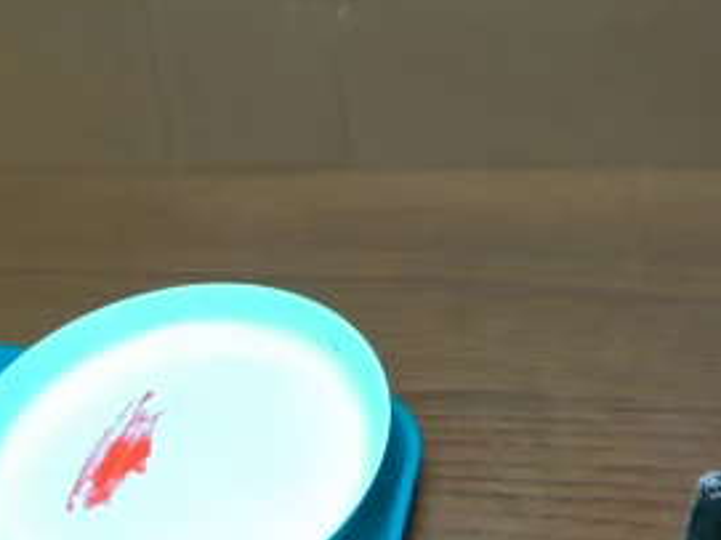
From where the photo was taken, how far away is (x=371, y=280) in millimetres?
517

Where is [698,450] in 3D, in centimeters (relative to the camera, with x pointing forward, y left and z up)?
(37.5, -13.7, -7.3)

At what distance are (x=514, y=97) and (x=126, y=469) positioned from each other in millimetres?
384

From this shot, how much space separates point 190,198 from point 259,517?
0.35m

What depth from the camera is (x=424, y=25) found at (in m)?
0.60

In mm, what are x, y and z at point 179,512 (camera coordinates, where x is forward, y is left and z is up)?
(343, 72, -96)

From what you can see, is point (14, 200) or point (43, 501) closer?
point (43, 501)

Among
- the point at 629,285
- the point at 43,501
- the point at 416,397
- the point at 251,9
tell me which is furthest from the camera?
the point at 251,9

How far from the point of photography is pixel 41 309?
51.3 cm

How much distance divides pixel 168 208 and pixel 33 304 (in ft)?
0.46

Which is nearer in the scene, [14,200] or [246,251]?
[246,251]

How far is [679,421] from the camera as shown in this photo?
1.281ft

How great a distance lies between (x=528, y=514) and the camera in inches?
13.73

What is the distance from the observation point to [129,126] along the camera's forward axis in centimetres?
68.7

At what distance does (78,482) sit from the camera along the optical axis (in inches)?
14.18

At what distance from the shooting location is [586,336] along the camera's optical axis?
0.45 metres

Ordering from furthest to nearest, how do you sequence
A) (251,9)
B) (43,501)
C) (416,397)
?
(251,9) > (416,397) > (43,501)

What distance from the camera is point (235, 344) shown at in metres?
0.43

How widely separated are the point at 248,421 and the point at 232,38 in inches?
13.72

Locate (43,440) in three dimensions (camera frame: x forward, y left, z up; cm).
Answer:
(38.2, 14.3, -7.7)

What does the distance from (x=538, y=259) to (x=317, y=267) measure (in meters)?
0.13

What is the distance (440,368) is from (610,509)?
0.11 meters
